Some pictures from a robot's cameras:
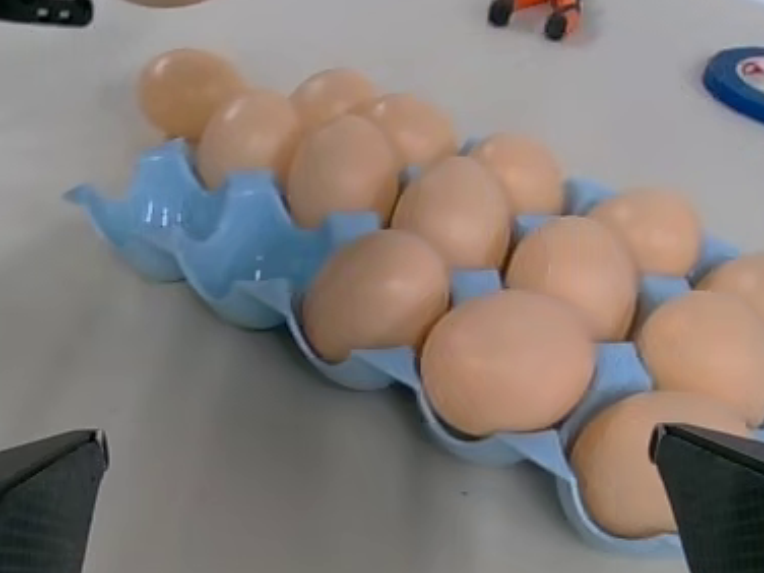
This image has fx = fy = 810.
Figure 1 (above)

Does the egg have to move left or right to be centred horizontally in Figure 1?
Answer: Left
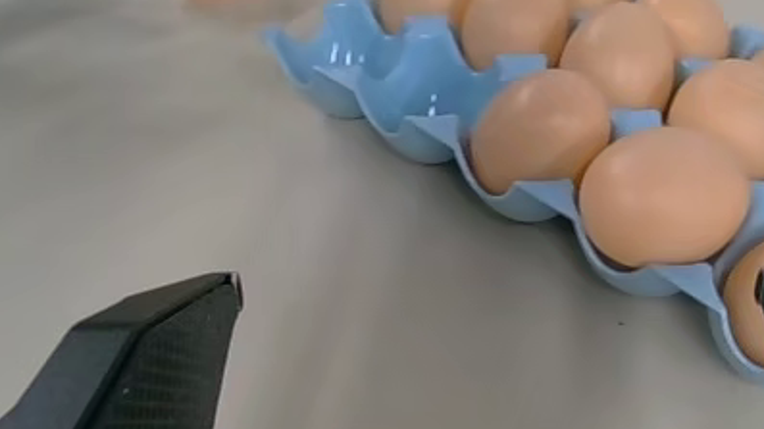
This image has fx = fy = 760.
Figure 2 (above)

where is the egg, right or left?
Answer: Right
